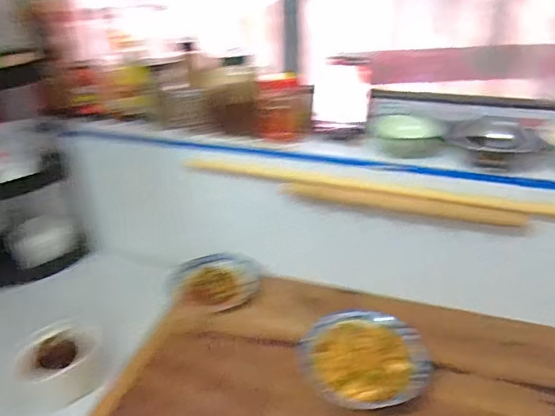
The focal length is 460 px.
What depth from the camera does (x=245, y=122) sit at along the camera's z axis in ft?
3.263

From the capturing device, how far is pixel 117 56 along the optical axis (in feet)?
3.386

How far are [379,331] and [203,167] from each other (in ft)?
1.617

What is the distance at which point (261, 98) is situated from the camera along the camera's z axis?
941 millimetres

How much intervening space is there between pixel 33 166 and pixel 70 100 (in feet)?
0.563

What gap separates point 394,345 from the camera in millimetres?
777

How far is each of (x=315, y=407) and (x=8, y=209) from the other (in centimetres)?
88.3

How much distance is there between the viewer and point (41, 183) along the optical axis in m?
1.083

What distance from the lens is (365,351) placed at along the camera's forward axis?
30.69 inches

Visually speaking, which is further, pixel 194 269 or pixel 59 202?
pixel 59 202

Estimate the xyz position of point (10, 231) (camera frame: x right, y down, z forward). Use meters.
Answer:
(-0.659, 0.058, 1.143)

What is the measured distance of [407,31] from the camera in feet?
3.767

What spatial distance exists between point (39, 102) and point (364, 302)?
0.844 meters

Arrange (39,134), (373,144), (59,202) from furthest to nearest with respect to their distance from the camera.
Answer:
(59,202), (39,134), (373,144)

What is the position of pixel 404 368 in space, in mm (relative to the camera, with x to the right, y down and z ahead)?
(207, 261, 751)

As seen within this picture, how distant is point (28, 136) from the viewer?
3.355ft

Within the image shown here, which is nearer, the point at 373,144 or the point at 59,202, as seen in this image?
the point at 373,144

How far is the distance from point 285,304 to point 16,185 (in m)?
0.666

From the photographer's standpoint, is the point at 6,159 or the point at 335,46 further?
the point at 335,46

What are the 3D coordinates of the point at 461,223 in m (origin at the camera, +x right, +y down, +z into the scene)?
(0.389, 0.033, 0.976)

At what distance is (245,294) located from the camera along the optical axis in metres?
0.992

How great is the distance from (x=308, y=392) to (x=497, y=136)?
1.831 ft

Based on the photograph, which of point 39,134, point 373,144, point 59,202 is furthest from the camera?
point 59,202
